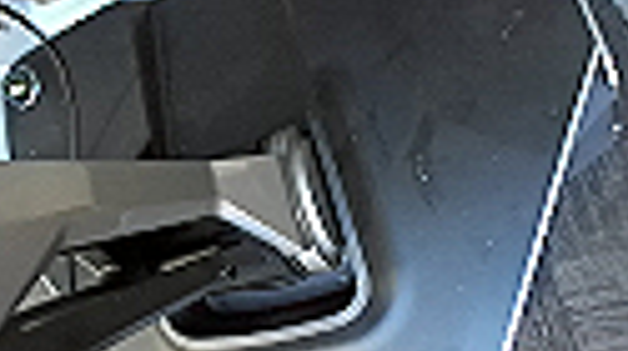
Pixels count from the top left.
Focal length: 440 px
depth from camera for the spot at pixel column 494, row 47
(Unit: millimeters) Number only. 385
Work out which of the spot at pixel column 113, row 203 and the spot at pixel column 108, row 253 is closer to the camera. spot at pixel column 113, row 203
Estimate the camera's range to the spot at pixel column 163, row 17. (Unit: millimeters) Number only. 542
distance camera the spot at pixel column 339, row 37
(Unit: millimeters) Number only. 427
